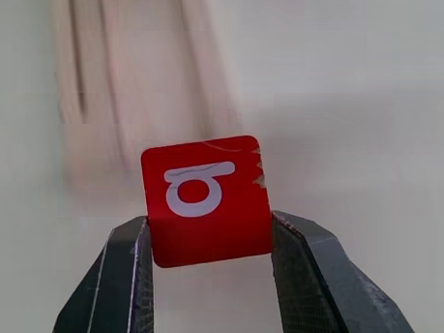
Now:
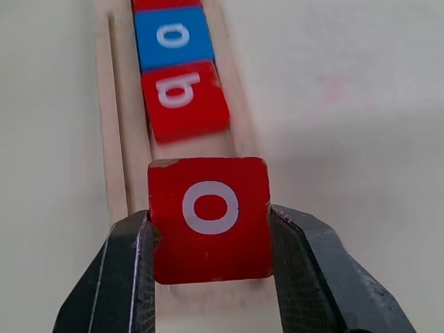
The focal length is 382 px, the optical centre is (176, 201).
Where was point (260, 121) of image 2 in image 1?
[211, 3]
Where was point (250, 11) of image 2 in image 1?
out of view
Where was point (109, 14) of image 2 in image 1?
out of view
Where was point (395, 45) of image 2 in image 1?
out of view
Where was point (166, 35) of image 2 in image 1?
out of view
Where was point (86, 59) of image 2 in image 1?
out of view
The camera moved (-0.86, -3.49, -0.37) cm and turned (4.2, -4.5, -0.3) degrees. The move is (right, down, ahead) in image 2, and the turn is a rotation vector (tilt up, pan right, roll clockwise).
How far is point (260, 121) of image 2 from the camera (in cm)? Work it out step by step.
Same point in image 1: (211, 3)
Lens distortion: small
With the camera's turn undone = (211, 3) rotated by (-4.2, 4.5, 0.3) degrees = (241, 36)
Shift in y = 36 - 121 = -85 px
Pixels from centre = 36 - 201 = -165 px
Depth = (focal length · move down - pixels from centre · move ahead) / shift = (382 · (-3.49) - (-165) · (-0.37)) / (-85) = (-1333.18 - 61.05) / (-85) = -1394.23 / (-85) = 16.4 cm
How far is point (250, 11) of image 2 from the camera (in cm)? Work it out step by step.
Same point in image 1: out of view, so can't triangulate
Estimated depth ≈ 18.2 cm
